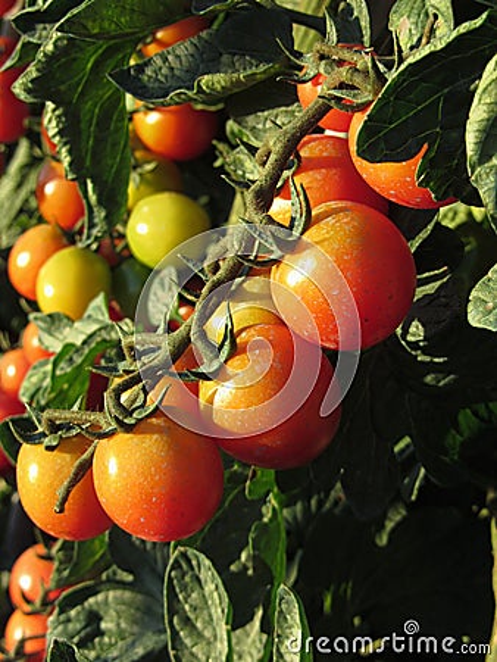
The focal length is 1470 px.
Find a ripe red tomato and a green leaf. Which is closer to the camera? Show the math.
Ripe red tomato: at (346, 278), depth ≈ 34.3 cm
Green leaf: at (213, 61), depth ≈ 41.0 cm
Comparison: 34.3 < 41.0
Answer: ripe red tomato
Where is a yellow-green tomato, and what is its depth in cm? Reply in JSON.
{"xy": [163, 225], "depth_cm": 51.3}
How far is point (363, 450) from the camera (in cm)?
43.9
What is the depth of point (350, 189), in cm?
36.7
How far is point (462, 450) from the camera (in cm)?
43.2
